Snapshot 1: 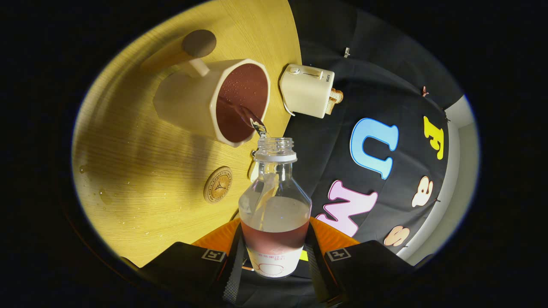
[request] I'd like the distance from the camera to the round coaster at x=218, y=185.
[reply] 27.0 centimeters
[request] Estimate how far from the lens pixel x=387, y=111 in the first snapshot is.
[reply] 58.2 centimeters
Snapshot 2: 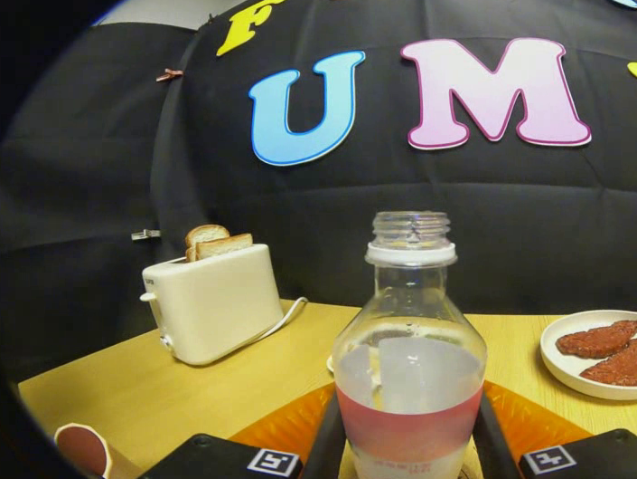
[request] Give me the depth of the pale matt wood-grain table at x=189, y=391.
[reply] 31.4 centimeters
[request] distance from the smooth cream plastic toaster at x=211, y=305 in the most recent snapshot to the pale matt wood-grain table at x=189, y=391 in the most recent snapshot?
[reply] 14.4 centimeters
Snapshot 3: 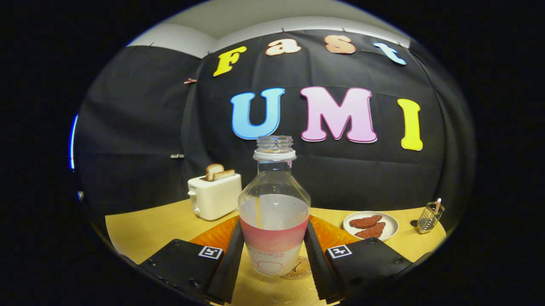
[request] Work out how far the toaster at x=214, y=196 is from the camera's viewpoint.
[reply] 41.7 centimeters
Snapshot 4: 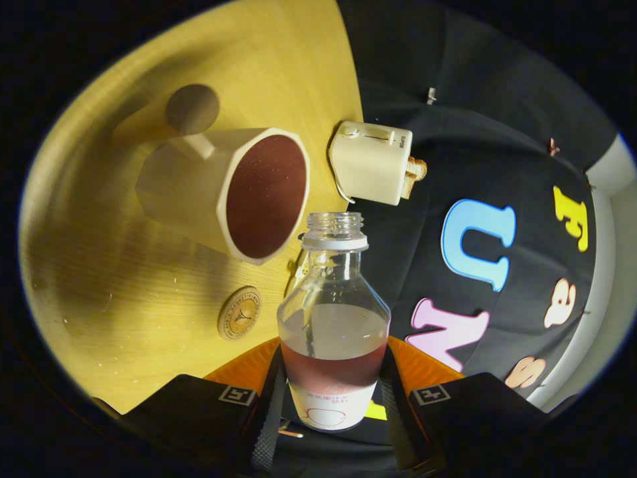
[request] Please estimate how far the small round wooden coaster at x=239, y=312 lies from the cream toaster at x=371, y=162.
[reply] 35.5 centimeters
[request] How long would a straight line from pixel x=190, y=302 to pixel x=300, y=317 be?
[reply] 17.4 centimeters
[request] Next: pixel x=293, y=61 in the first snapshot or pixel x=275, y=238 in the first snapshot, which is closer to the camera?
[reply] Pixel x=275, y=238 in the first snapshot
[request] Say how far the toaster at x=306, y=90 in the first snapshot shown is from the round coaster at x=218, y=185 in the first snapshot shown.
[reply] 35.0 centimeters
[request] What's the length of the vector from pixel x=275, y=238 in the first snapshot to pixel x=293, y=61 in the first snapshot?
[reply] 64.4 centimeters
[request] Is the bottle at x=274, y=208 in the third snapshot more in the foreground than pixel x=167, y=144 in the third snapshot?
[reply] Yes
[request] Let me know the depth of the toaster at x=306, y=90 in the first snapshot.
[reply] 33.7 centimeters
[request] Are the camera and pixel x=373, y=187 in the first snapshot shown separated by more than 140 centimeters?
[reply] No
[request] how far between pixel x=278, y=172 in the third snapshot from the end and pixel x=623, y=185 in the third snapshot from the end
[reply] 71.6 centimeters
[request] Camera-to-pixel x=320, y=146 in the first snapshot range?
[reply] 65.1 centimeters
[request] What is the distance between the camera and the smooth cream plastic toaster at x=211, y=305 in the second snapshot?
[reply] 40.3 centimeters
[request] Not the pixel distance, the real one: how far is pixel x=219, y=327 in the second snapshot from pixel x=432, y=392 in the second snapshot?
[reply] 38.7 centimeters
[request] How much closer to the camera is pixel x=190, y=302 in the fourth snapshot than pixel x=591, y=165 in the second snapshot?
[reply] 12.9 centimeters
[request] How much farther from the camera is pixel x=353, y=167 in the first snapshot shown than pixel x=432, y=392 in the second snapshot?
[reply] 53.5 centimeters
